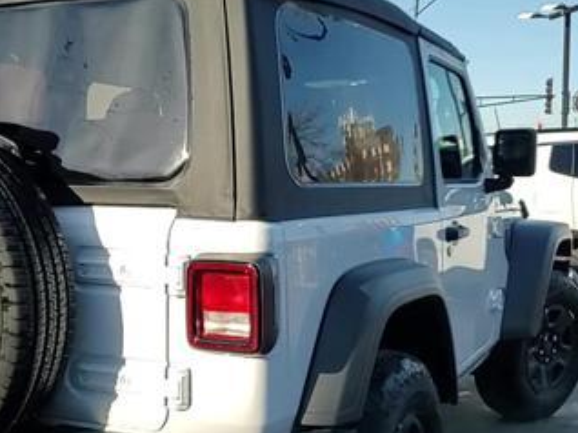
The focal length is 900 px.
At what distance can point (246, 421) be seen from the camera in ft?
7.22

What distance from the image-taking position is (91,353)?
235 cm

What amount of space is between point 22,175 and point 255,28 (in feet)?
2.35

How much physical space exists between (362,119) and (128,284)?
1053 mm

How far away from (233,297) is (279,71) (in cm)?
64

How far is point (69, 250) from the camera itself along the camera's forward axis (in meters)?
2.33

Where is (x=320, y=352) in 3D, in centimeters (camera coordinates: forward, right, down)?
(240, 8, 36)

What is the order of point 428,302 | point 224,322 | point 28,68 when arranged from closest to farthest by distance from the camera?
point 224,322 → point 28,68 → point 428,302

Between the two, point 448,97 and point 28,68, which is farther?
point 448,97

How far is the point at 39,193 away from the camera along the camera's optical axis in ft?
7.53

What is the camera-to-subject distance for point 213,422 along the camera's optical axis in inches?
87.5

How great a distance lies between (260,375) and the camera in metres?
2.19

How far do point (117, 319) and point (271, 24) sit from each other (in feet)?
2.90

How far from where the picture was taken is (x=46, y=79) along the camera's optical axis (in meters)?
2.57

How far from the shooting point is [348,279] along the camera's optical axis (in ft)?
8.31

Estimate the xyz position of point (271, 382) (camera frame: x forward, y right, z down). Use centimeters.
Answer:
(221, -4, 41)

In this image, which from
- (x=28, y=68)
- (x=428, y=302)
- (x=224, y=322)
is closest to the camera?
(x=224, y=322)

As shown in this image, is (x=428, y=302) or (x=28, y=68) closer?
(x=28, y=68)

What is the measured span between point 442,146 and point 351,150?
0.92 meters

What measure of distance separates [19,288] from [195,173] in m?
0.53

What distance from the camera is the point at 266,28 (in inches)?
94.3

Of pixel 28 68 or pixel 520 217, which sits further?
pixel 520 217

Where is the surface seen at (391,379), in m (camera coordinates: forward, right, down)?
(2.70, 0.31, 0.49)
